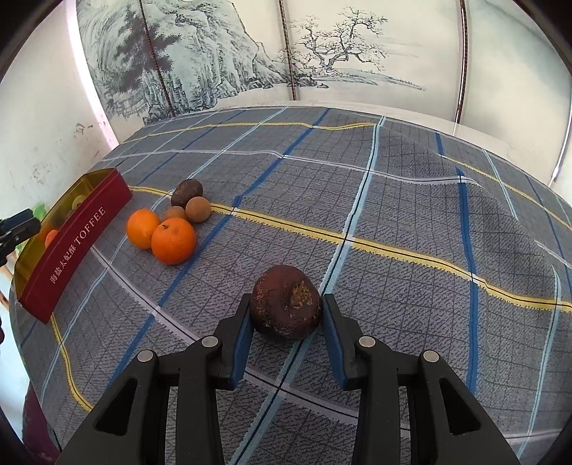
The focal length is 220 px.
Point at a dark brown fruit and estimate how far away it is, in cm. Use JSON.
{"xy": [285, 307], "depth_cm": 10.1}
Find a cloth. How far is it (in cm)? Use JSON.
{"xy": [411, 200], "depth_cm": 18.0}
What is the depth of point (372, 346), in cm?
7.4
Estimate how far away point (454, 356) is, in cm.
8.9
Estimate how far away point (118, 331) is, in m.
0.125
